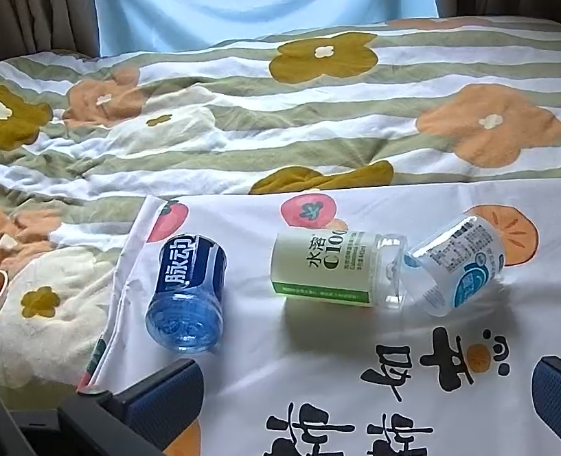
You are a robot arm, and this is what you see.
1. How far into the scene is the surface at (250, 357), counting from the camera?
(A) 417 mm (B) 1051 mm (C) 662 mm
A
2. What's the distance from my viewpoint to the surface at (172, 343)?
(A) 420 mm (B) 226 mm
A
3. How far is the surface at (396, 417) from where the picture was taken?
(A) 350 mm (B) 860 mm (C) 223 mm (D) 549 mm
A
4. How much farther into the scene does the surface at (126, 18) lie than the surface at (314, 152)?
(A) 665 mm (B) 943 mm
A
